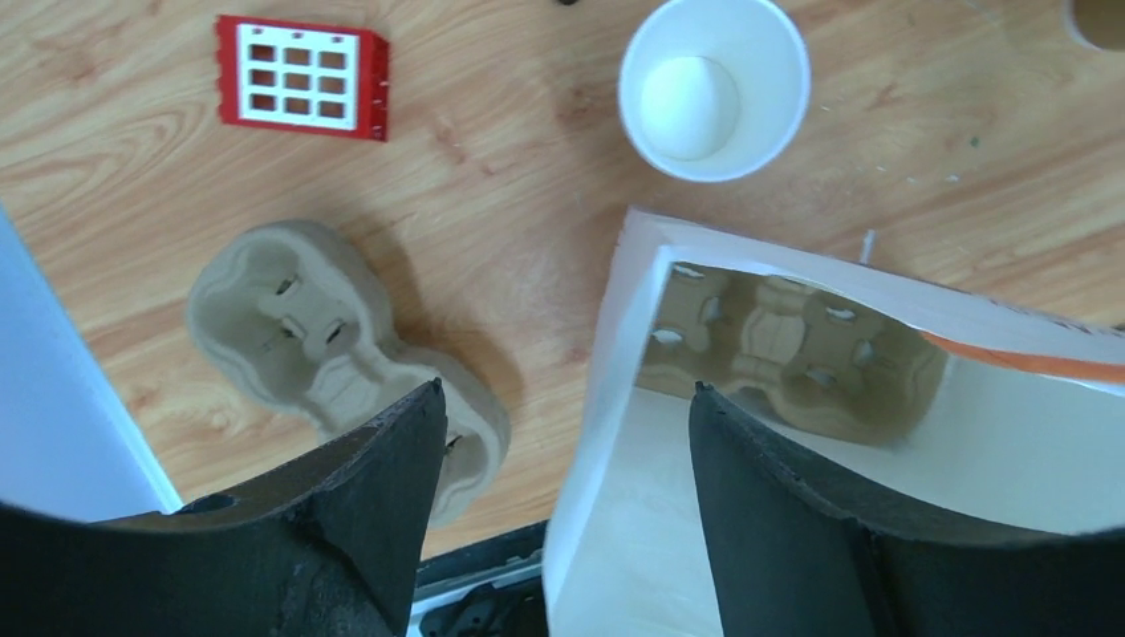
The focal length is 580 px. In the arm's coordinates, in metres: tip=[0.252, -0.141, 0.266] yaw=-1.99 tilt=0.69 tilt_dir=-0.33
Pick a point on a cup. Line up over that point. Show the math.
Cup: at (717, 76)
Spot straight below the gripper: (596, 275)
Offset right in the image ≈ 0.071 m
Offset up in the image ≈ 0.126 m
Image right, in the arm's axes = (cos(yaw), sin(yaw)) = (cos(-1.99), sin(-1.99)) = (-0.407, -0.913)
Image up, in the arm's axes = (-sin(yaw), cos(yaw)) = (0.913, -0.407)
Move = offset right · image right + offset up · image up = 0.071 · (-0.407, -0.913) + 0.126 · (0.913, -0.407) = (0.086, -0.116) m
New position = tip + move = (0.252, -0.141) + (0.086, -0.116) = (0.338, -0.257) m
Distance to move = √(0.086² + (-0.116)²) = 0.144 m
Lined up already (within 0.02 m)? 0.144 ≥ 0.02, so no
